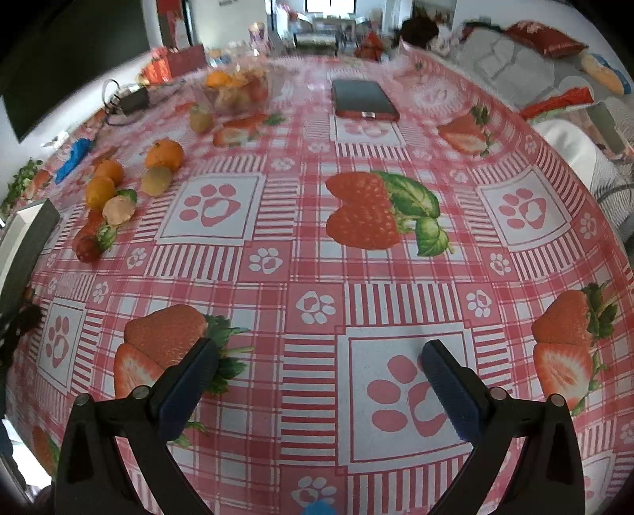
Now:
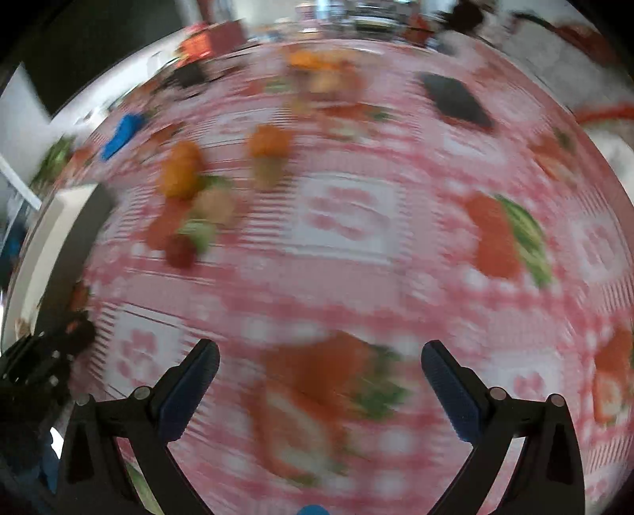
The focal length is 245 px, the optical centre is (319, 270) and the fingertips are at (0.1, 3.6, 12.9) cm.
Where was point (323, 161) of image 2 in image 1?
[207, 166]
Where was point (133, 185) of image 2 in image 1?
[73, 203]
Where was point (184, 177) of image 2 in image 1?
[104, 192]
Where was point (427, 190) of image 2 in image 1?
[294, 176]
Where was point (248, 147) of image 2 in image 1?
[146, 161]
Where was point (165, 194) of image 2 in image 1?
[90, 207]
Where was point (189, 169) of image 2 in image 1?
[109, 185]
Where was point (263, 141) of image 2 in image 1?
[156, 155]
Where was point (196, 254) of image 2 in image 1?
[102, 252]
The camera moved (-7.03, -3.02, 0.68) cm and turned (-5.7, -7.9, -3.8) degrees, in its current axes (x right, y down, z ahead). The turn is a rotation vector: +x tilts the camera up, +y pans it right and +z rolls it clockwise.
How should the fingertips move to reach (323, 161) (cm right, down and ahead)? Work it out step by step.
In image 1: (207, 166)
Lens distortion: too large to triangulate
Depth ≈ 18.2 cm
Right of the camera ≈ 0.3 cm
Down from the camera ≈ -8.7 cm
Offset = (right, down, depth) - fingertips = (0.3, -8.7, 18.2) - (0.1, 3.6, 12.9) = (0.2, -12.3, 5.3) cm
If I closed now, would that point be between the fingertips? no
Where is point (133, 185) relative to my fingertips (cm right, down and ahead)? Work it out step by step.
In image 1: (73, 203)
Lens distortion: too large to triangulate
Depth ≈ 20.6 cm
Right of the camera ≈ -21.2 cm
Down from the camera ≈ -9.6 cm
Offset = (right, down, depth) - fingertips = (-21.2, -9.6, 20.6) - (0.1, 3.6, 12.9) = (-21.3, -13.2, 7.7) cm
If I closed now, would that point be between the fingertips? no
